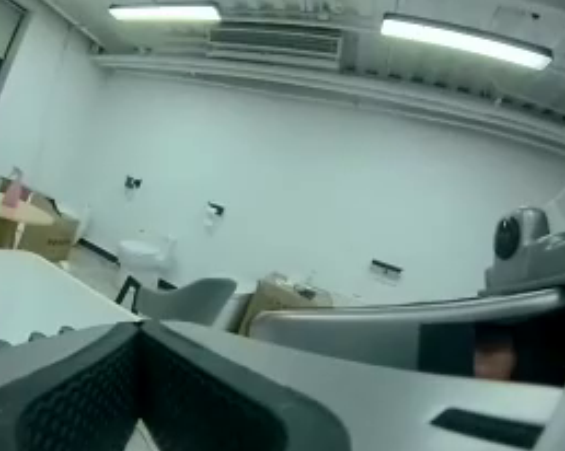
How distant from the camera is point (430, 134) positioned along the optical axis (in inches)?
128.83

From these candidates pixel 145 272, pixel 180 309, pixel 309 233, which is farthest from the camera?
pixel 309 233

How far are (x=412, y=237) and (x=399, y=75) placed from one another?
1524mm

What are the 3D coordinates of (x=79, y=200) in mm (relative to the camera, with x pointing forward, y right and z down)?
(3608, -2470, -263)

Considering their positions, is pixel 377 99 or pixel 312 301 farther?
pixel 377 99

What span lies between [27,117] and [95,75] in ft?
3.978

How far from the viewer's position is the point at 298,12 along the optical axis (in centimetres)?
252.8

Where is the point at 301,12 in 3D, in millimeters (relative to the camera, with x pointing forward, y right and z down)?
(2526, 273, -1707)

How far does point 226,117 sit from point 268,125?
1.527ft

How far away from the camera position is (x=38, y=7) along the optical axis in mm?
2379

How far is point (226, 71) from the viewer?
121.75 inches

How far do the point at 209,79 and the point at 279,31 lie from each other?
120.9 centimetres

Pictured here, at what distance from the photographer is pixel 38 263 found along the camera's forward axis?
1.147 metres

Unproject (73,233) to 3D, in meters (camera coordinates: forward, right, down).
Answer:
(2.778, -1.962, 0.133)

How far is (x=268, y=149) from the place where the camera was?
3410mm

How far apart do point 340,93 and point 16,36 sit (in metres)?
3.475

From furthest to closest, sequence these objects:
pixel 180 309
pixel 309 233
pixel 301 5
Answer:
pixel 309 233 > pixel 301 5 > pixel 180 309

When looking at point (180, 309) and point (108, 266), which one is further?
point (108, 266)

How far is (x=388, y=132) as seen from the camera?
330.2cm

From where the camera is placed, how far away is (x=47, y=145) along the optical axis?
3.129m

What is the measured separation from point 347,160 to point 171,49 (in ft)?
7.692

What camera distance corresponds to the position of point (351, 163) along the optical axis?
3.326 meters

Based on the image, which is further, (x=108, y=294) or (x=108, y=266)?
(x=108, y=266)
